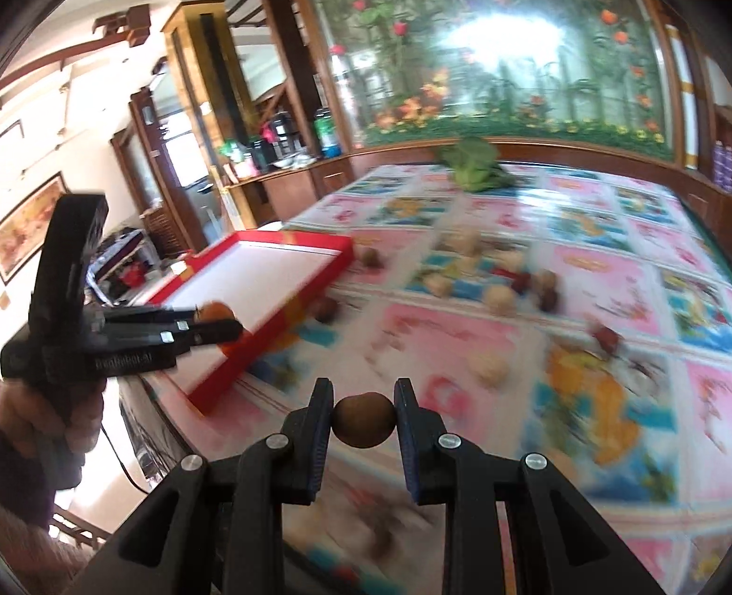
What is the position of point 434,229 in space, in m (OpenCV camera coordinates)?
(0.094, -0.094, 0.384)

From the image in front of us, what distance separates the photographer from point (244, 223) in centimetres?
217.1

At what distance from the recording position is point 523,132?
3.364 feet

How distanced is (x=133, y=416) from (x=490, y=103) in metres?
1.574

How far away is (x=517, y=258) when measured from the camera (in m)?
0.263

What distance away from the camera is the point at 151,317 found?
17.9 cm

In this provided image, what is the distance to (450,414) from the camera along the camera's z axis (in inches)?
6.60

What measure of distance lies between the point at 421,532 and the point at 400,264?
0.271 meters

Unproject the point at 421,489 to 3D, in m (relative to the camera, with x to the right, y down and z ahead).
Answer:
(0.015, 0.050, 0.063)

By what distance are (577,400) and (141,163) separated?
4965mm

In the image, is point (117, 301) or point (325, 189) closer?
point (325, 189)

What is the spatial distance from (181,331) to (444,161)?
0.520m

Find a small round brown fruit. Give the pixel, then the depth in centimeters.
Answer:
(363, 419), 10.2 centimeters

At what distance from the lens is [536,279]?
9.50 inches

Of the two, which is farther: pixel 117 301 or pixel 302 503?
pixel 117 301

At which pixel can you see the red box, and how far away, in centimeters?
(273,323), 26.1 centimeters

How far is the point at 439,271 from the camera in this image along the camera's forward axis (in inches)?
11.87

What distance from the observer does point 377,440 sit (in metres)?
0.102

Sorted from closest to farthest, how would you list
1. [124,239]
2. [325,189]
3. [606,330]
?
[606,330], [325,189], [124,239]
